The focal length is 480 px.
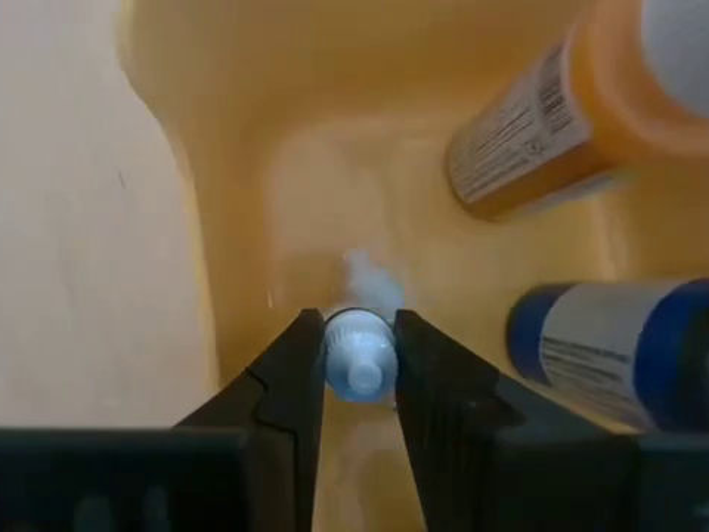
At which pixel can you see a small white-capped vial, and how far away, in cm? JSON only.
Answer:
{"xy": [353, 352], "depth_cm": 9.2}

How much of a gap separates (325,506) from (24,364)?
10.3 centimetres

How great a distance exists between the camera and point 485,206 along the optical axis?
0.14 metres

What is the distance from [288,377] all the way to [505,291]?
0.10 meters

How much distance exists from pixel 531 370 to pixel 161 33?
126 millimetres

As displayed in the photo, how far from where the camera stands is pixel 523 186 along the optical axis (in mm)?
119

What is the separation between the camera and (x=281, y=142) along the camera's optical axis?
148 mm

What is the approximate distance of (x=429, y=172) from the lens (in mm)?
156

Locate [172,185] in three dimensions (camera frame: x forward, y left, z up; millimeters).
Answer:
(147, 58, 26)

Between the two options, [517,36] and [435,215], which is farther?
[435,215]

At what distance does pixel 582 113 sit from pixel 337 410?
0.338 ft

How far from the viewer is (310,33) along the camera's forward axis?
0.11 metres

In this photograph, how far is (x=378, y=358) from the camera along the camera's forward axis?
93 mm

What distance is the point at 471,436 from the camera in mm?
68

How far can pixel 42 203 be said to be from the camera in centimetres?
14.2

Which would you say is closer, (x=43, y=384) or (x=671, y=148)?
(x=671, y=148)

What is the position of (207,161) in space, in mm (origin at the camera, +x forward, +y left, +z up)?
(107, 34, 24)

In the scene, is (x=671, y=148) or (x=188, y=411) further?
(x=188, y=411)
